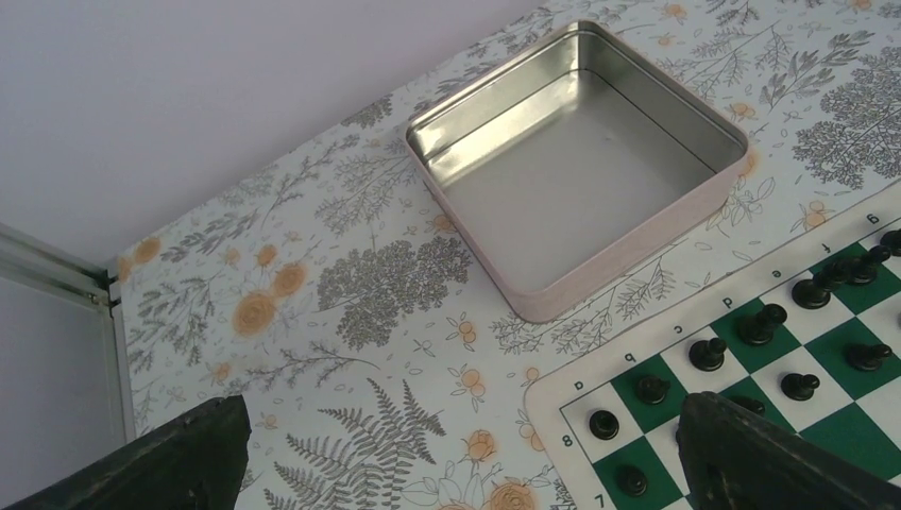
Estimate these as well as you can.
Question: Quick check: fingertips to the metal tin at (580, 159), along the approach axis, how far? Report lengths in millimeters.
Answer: Roughly 304 millimetres.

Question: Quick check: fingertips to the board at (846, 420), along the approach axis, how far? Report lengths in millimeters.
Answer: Roughly 124 millimetres.

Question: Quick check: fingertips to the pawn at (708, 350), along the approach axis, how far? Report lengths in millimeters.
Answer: Roughly 153 millimetres.

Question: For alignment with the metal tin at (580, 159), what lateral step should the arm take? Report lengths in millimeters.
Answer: For the metal tin at (580, 159): 99 millimetres to the right.

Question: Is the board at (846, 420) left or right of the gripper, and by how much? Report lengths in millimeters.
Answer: 219 millimetres to the right, more or less.

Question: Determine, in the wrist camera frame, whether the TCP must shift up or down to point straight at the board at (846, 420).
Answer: Down in the wrist-cam view.

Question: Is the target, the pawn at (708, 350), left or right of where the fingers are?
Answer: Pretty sure it's right.

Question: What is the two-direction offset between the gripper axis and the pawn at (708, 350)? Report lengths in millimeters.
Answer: To line the gripper up with the pawn at (708, 350) in its own frame, it should move 149 millimetres to the right and 96 millimetres down.

